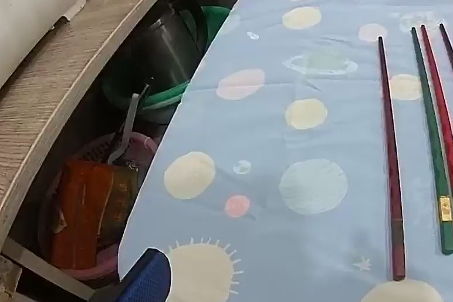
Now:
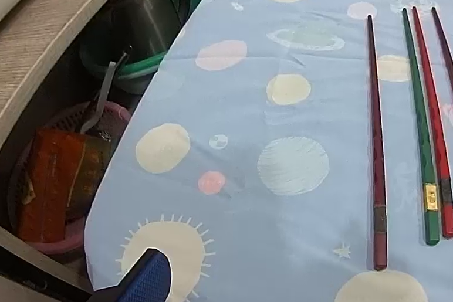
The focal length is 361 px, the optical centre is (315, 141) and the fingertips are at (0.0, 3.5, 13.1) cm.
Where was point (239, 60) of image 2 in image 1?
[258, 88]
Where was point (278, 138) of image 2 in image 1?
[298, 160]
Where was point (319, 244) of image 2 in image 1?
[340, 259]
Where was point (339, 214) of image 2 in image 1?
[358, 229]
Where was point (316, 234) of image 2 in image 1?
[337, 249]
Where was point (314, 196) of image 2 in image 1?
[335, 213]
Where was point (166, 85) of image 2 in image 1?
[189, 116]
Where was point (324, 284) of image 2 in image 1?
[345, 296]
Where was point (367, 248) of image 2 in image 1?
[386, 260]
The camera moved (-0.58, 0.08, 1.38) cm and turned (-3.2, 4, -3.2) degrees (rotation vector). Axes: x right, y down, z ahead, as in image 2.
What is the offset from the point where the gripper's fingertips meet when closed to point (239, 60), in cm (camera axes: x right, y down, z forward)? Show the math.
Same point in image 1: (258, 88)
Lens distortion: small
With the camera's turn undone = (258, 88) rotated by (3.2, -4, 3.2) degrees = (235, 62)
Disparity in x = 235 - 239 = -4 px, too small to triangulate
Estimated depth ~ 31.5 cm
Right of the camera ~ -6.8 cm
Down from the camera ~ -7.3 cm
Offset = (right, down, depth) - fingertips = (-6.8, -7.3, 31.5) - (0.0, 3.5, 13.1) = (-6.8, -10.8, 18.4) cm
Would closing now pinch that exact spot? no
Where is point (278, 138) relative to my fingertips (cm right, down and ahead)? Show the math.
Same point in image 1: (298, 160)
Lens distortion: small
With the camera's turn undone = (298, 160) rotated by (3.2, -4, 3.2) degrees = (272, 138)
Disparity in x = 272 - 278 = -6 px, too small to triangulate
Estimated depth ~ 26.0 cm
Right of the camera = (x - centre x) * depth / focal length = (278 - 315) * 26.0 / 361 = -2.7 cm
Down from the camera = (y - centre y) * depth / focal length = (138 - 141) * 26.0 / 361 = -0.2 cm
Offset = (right, down, depth) - fingertips = (-2.7, -0.2, 26.0) - (0.0, 3.5, 13.1) = (-2.7, -3.7, 12.9) cm
Would closing now pinch that exact spot? no
